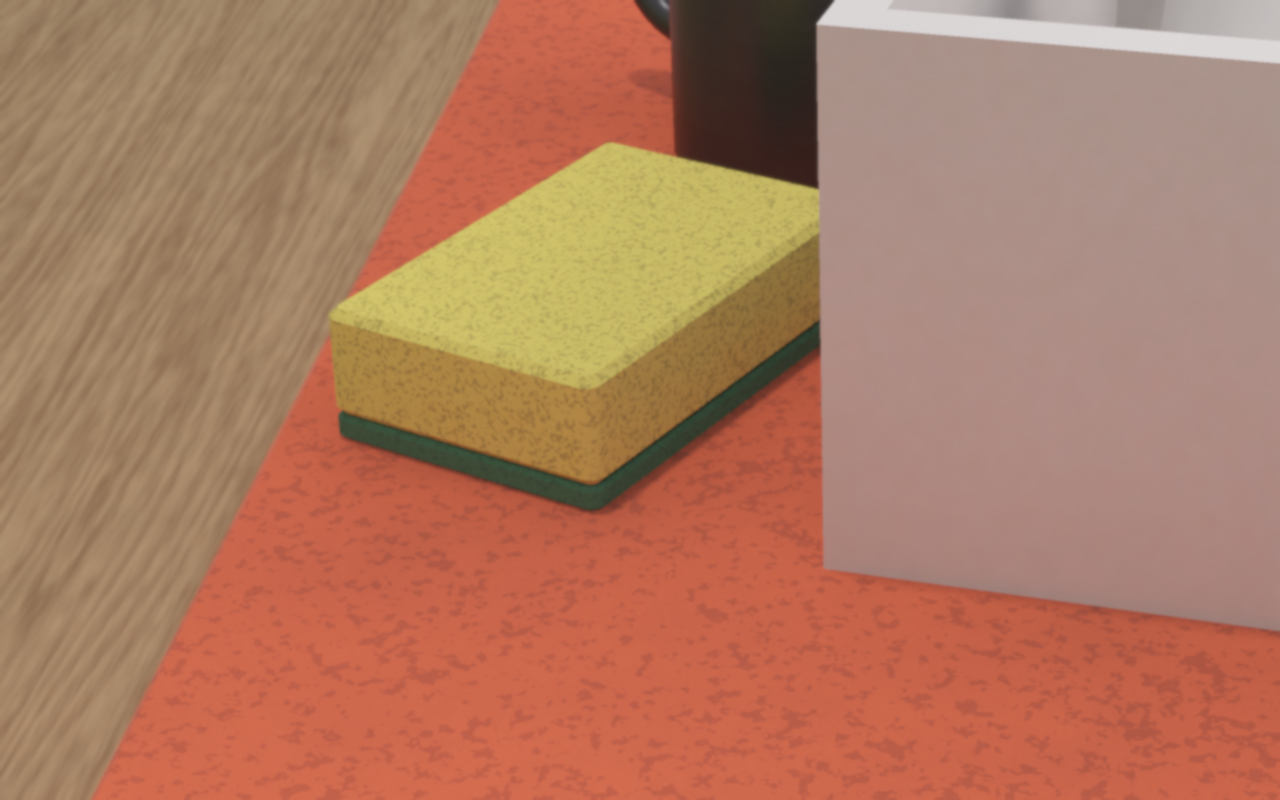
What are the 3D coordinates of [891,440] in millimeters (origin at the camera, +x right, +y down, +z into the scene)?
(51, 8, 648)

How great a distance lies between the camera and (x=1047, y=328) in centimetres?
62.5

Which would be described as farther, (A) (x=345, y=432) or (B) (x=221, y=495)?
(B) (x=221, y=495)

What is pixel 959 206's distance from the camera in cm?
61.9

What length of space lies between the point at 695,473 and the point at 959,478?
7.9 centimetres

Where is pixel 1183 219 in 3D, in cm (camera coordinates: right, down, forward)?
(10.2, -3.4, 60.5)

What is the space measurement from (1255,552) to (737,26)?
0.24 metres

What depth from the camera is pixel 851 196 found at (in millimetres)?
626

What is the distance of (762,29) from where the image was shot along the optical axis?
816 millimetres

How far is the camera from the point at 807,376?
2.444 ft

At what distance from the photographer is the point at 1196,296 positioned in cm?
61.2

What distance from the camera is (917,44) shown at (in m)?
0.61

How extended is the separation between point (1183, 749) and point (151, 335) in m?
1.85

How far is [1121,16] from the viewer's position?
0.86 metres

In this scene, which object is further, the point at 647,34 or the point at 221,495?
the point at 221,495

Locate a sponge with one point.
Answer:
(585, 325)

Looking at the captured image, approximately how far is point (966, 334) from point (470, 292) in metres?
0.13

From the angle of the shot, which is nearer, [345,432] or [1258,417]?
[1258,417]
